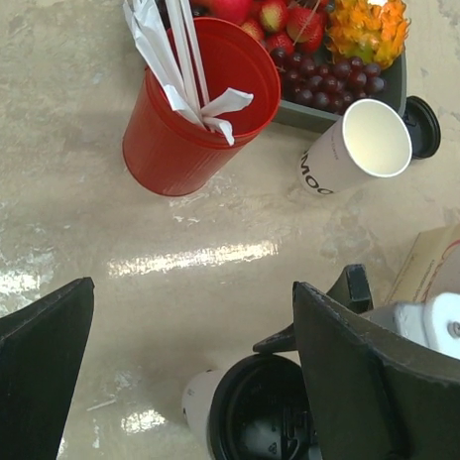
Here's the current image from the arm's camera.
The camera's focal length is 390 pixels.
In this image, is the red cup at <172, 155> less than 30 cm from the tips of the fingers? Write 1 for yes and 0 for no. 1
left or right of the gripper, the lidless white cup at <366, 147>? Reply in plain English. That's right.
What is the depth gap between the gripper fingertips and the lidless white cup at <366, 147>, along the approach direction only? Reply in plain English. That'd be 26.3 cm.
